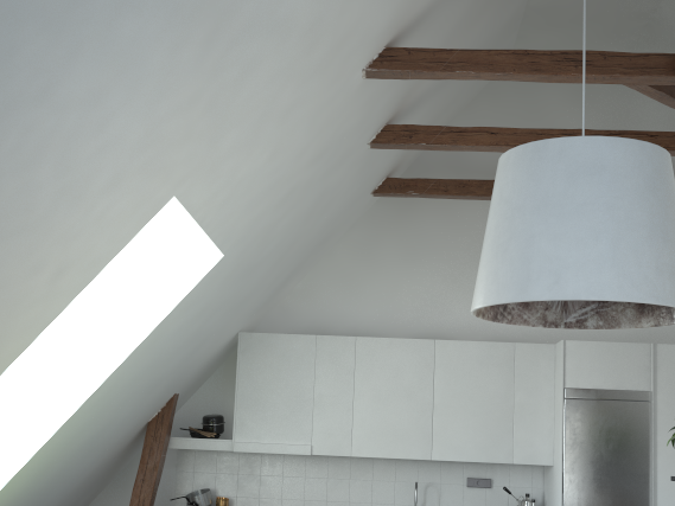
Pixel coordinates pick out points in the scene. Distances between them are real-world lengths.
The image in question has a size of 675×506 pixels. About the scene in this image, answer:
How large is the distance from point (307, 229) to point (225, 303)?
81cm

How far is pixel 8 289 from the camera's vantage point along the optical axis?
13.0 feet

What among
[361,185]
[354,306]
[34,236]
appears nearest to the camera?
[34,236]

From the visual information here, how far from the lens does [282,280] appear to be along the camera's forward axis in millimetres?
7952

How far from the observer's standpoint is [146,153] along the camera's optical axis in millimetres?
4084

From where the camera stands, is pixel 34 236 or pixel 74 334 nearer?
pixel 34 236

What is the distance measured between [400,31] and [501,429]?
341cm

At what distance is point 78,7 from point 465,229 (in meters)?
5.90

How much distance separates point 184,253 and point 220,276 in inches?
14.8

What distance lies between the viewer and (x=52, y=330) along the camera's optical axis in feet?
19.9

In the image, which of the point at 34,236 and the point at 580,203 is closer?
the point at 580,203

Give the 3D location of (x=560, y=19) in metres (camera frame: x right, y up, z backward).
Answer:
(1.67, 1.75, -7.96)

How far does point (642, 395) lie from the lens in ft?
24.6

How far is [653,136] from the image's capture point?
6814 millimetres

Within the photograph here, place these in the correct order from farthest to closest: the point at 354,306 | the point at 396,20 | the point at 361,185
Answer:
the point at 354,306 → the point at 361,185 → the point at 396,20

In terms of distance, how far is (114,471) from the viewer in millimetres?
8113

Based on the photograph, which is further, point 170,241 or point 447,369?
point 447,369

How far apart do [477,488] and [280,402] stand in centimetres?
170

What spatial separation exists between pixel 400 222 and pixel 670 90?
3127 mm

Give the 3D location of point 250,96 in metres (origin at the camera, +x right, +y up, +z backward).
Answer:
(-0.37, 0.67, -4.55)

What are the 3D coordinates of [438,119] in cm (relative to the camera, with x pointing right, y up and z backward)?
(78, 104, -822)

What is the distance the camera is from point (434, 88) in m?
7.32

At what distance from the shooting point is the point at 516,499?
791cm
